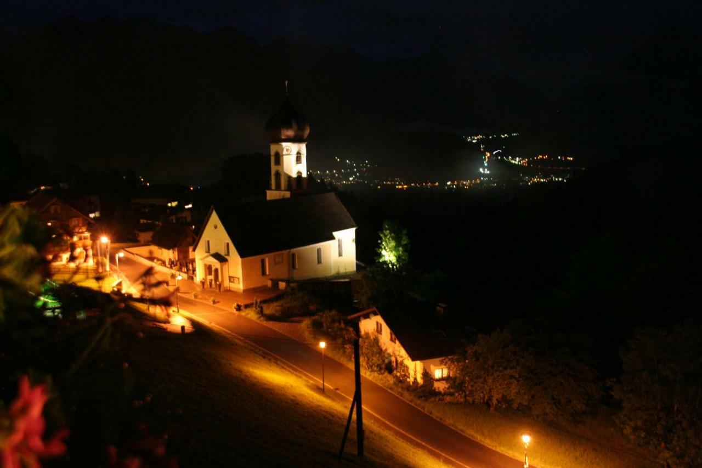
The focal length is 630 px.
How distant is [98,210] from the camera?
2586 inches

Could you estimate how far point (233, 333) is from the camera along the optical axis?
26.5m

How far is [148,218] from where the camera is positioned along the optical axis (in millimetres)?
61156

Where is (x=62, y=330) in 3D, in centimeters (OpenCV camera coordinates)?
(-250, 84, 545)

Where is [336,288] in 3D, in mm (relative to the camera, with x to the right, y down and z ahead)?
(-845, 3189, 36500)

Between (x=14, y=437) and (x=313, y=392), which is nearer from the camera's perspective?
(x=14, y=437)

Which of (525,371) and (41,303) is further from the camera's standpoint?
(525,371)

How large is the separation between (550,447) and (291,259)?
790 inches

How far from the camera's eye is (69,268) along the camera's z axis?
6645 millimetres

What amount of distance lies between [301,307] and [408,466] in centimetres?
1664

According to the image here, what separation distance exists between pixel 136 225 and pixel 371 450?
4260cm

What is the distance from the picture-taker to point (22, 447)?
384 centimetres

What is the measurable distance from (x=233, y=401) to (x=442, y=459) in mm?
6698

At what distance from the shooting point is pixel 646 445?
20.7m

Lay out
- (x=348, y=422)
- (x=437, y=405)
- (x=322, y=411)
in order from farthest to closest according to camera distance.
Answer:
(x=437, y=405), (x=322, y=411), (x=348, y=422)

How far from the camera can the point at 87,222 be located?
33.3m

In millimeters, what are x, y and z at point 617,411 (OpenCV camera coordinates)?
(10557, 7024, 24891)

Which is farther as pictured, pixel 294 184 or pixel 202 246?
pixel 294 184

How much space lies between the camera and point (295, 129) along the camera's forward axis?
44719mm

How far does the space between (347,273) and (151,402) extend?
107ft

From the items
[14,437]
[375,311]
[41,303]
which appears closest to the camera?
[14,437]

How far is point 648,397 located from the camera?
20797 mm

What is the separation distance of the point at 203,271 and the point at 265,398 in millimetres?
19943
